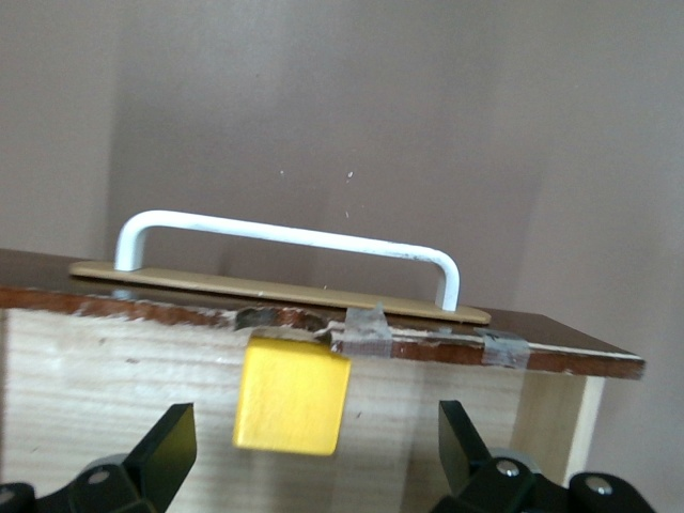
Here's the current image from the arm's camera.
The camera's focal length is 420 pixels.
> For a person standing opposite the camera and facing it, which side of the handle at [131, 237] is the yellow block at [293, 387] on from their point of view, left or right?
Left
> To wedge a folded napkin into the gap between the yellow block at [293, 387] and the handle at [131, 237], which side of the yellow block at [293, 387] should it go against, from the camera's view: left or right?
Left
